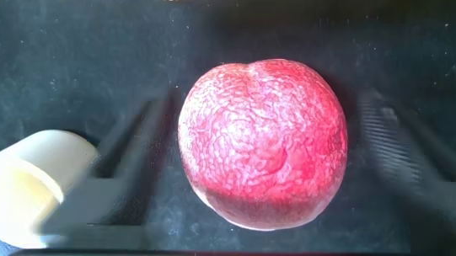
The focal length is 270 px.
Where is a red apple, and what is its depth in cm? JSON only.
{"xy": [262, 134], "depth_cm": 8.0}
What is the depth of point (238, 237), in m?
0.17
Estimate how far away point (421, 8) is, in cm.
11.5
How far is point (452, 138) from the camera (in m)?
0.13
